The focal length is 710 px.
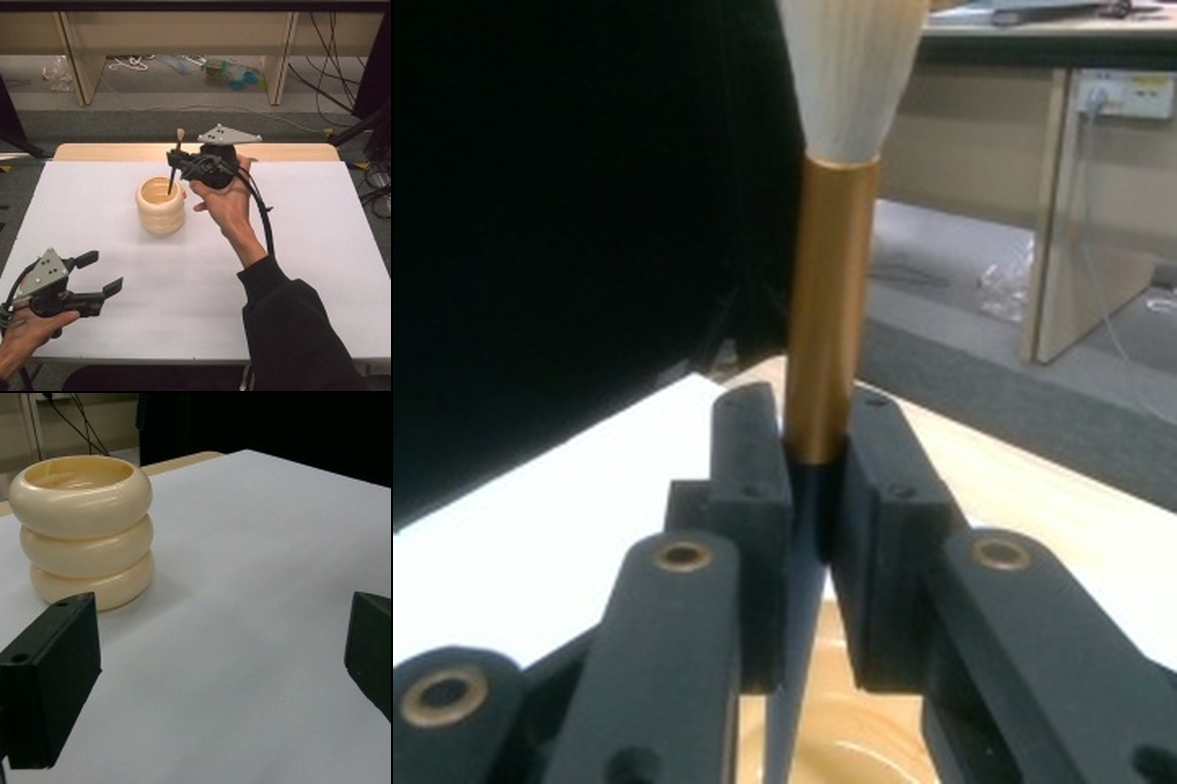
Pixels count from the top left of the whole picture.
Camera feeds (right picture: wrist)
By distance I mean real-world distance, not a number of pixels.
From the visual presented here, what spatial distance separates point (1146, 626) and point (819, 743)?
0.605ft

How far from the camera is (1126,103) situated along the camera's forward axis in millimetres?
1432

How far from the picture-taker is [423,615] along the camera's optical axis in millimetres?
373

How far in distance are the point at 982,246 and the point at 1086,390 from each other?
34.82 inches

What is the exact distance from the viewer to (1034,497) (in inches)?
18.06

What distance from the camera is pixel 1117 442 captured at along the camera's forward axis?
160.3 cm

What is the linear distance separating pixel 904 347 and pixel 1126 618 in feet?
5.46

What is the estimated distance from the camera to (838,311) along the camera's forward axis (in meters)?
0.09

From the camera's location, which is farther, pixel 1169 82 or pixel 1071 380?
pixel 1071 380

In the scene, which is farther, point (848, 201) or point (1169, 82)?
point (1169, 82)

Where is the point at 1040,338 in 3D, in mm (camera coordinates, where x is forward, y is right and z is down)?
(1799, 627, -133)

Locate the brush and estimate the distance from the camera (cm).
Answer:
(832, 309), 8.5 cm

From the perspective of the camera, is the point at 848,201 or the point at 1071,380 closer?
the point at 848,201

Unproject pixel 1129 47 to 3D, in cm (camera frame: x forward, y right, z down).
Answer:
(128.0, 59.9, -60.3)

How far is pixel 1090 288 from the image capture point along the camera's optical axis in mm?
1853

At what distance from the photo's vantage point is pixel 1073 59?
1333 millimetres

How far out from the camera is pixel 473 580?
393 mm

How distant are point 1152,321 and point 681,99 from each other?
1.47 m
